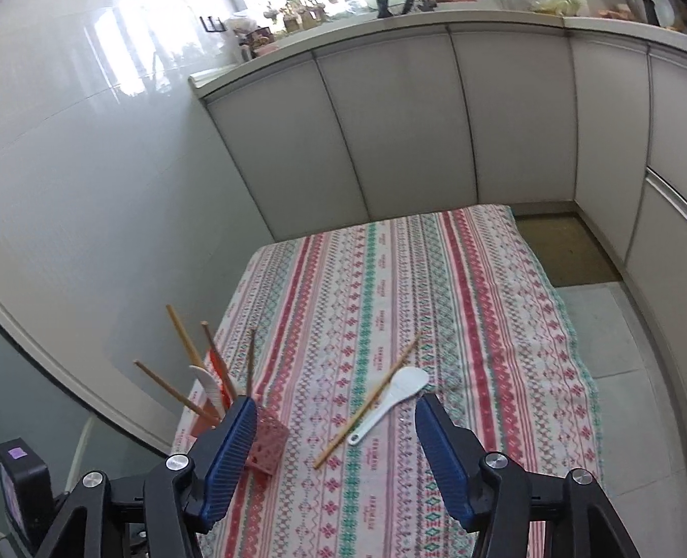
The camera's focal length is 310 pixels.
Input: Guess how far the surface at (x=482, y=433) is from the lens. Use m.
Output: 0.298 metres
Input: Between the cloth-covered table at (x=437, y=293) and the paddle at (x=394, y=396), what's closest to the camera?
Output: The paddle
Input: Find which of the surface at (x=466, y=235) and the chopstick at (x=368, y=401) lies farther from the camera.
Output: The surface at (x=466, y=235)
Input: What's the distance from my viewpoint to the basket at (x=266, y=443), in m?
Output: 0.324 metres
